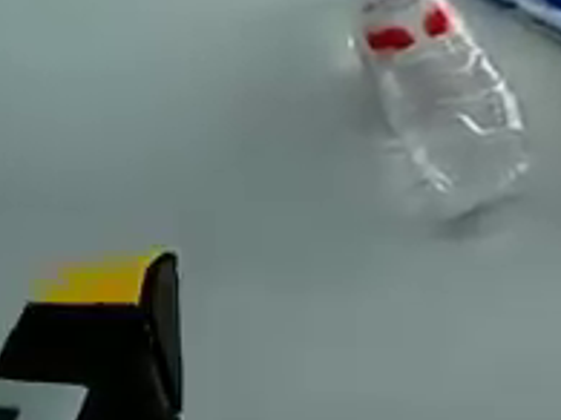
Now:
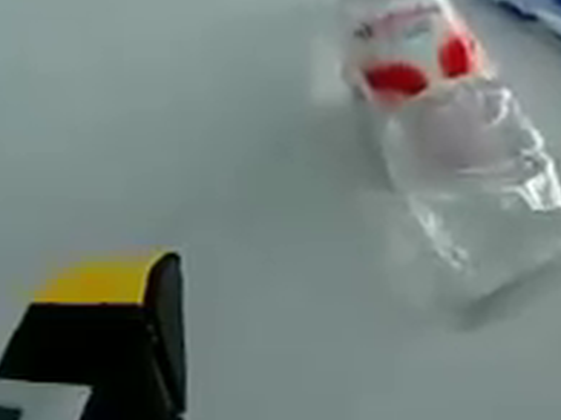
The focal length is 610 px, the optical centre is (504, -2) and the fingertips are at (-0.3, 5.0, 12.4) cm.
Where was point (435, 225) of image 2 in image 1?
[423, 157]
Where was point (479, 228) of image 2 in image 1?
[458, 160]
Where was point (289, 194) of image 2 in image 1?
[305, 143]
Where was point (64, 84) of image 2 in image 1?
[118, 70]
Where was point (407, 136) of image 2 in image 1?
[399, 85]
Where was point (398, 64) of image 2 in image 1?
[392, 30]
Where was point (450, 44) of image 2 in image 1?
[435, 14]
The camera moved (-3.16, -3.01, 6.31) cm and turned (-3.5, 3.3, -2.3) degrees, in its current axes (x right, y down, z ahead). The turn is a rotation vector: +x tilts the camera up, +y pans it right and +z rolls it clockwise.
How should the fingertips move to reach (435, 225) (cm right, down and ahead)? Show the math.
Same point in image 1: (423, 157)
Lens distortion: significant, but it mostly cancels in the depth
Corrected for the turn = (423, 157) rotated by (3.5, -3.3, 2.3) degrees = (383, 115)
Shift in y = 115 - 225 = -110 px
Pixels from centre = 115 - (-2) = 117 px
Depth = (focal length × move down - pixels from centre × move ahead) / shift = (610 × (-3.01) - 117 × 6.31) / (-110) = (-1836.1 - 738.27) / (-110) = -2574.37 / (-110) = 23.4 cm
Right of the camera ≈ -2.8 cm
Down from the camera ≈ 9.2 cm
From the fingertips = (right, down, depth) - fingertips = (-2.8, 9.2, 23.4) - (-0.3, 5.0, 12.4) = (-2.5, 4.2, 11.0) cm
Would closing now pinch that exact spot? no
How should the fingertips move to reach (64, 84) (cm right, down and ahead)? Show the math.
Same point in image 1: (118, 70)
Lens distortion: too large to triangulate
Estimated depth ≈ 24.1 cm
Right of the camera ≈ -21.7 cm
Down from the camera ≈ 4.2 cm
From the fingertips = (right, down, depth) - fingertips = (-21.7, 4.2, 24.1) - (-0.3, 5.0, 12.4) = (-21.4, -0.8, 11.7) cm
Would closing now pinch that exact spot? no
